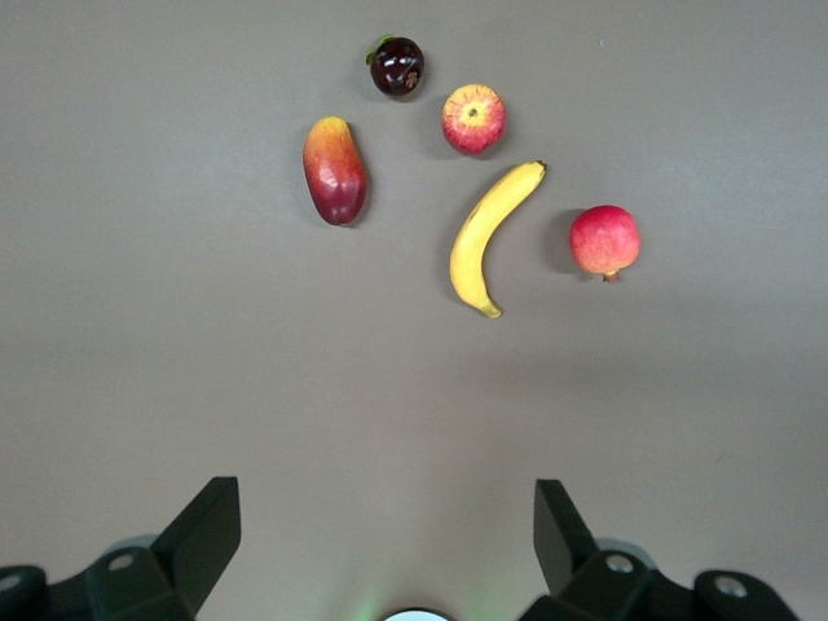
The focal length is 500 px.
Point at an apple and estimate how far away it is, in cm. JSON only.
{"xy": [472, 110], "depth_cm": 53.4}
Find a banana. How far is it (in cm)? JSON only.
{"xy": [522, 180], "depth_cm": 57.1}
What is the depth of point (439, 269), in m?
0.63
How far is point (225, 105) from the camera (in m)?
0.61
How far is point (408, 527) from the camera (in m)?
0.70
